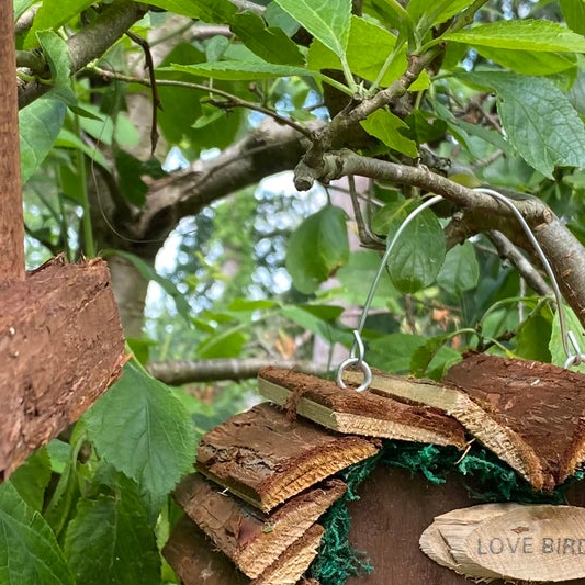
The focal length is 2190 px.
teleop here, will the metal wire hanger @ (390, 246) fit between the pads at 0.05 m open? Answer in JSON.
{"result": false}
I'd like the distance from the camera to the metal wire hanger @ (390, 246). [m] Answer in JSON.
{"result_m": 0.703}
